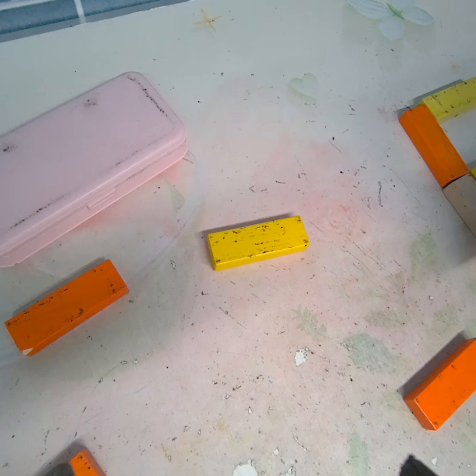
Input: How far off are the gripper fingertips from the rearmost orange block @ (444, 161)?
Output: Around 0.369 m, I'd say.
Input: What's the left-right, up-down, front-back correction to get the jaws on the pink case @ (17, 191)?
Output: Shift 0.174 m left, 0.028 m up and 0.200 m forward.
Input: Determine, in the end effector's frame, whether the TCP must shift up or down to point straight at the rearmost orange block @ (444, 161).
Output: In the gripper's frame, pointing straight at the rearmost orange block @ (444, 161) requires the gripper to move up.
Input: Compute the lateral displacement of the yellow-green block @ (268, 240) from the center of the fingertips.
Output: 0.028 m right or so.
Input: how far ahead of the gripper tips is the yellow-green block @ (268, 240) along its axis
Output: Around 0.214 m forward.
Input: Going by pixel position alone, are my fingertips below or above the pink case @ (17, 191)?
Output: In the photo, the fingertips are below the pink case @ (17, 191).
